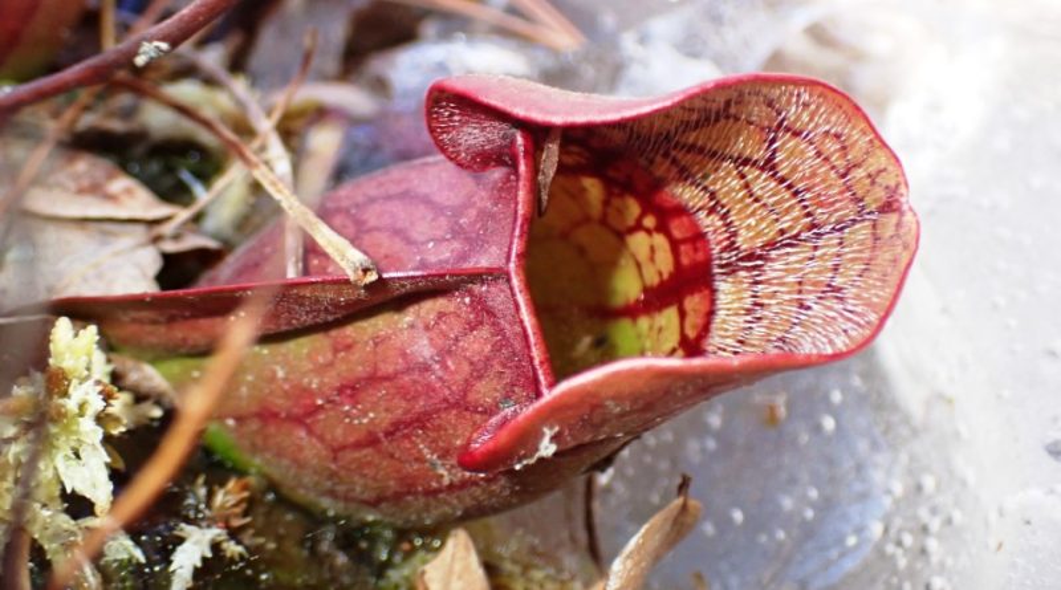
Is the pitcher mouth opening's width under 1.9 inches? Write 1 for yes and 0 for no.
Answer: 1
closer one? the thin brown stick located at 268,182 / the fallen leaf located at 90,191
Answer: the thin brown stick
